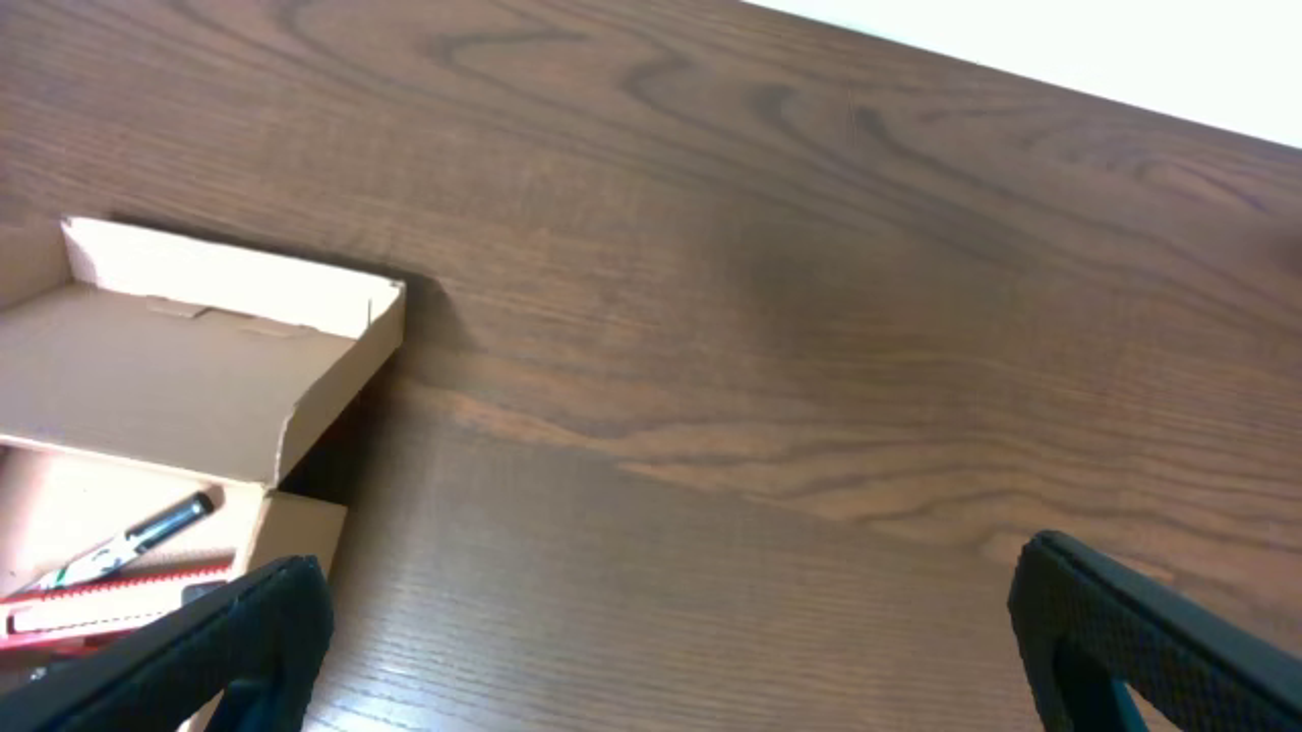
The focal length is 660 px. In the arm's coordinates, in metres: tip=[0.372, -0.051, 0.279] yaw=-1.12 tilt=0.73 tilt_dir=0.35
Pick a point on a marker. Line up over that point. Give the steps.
Marker: pixel (155, 529)
Where the gripper would land: (599, 575)
Offset right in the image ≈ -0.238 m
Offset up in the image ≈ 0.020 m
Image right, in the arm's axes = (cos(yaw), sin(yaw)) = (cos(-1.12), sin(-1.12)) = (0.436, -0.900)
Image up, in the arm's axes = (-sin(yaw), cos(yaw)) = (0.900, 0.436)
Move = offset right · image right + offset up · image up = -0.238 · (0.436, -0.900) + 0.020 · (0.900, 0.436) = (-0.086, 0.223) m
Target = tip + move = (0.372, -0.051) + (-0.086, 0.223) = (0.286, 0.172) m
Length of the move = √((-0.086)² + 0.223²) = 0.239 m
Lined up to begin with (within 0.02 m)? 0.239 ≥ 0.02, so no
